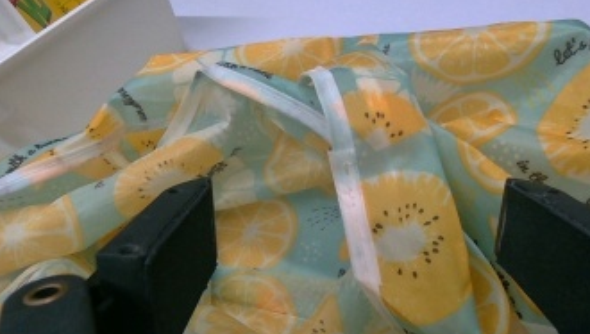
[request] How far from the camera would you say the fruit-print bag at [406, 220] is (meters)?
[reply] 0.118 meters
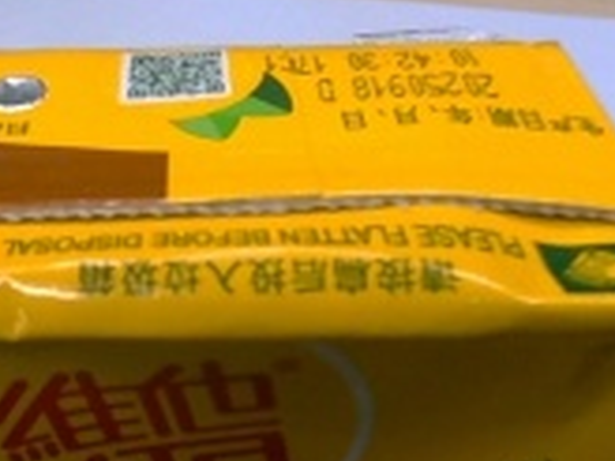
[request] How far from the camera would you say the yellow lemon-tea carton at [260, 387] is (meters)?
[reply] 0.057 meters
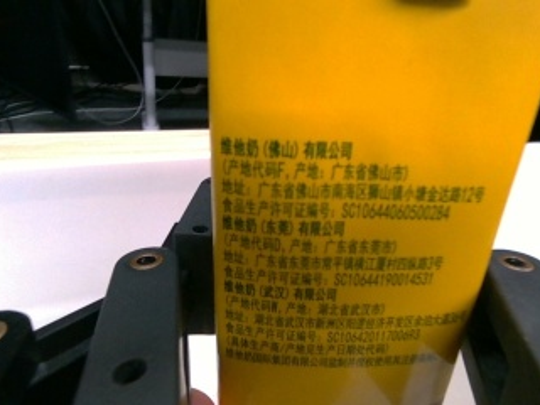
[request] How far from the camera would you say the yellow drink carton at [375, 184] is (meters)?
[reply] 0.058 meters
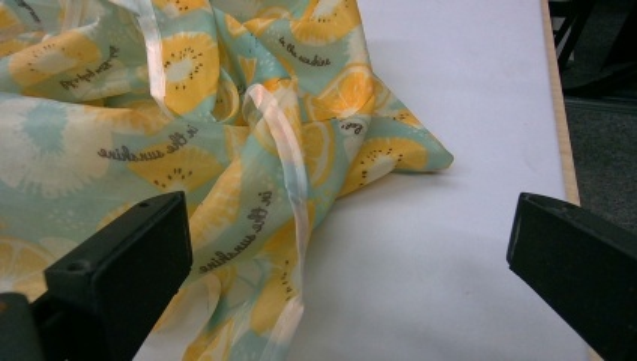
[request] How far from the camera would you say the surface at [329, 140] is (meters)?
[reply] 0.143 meters
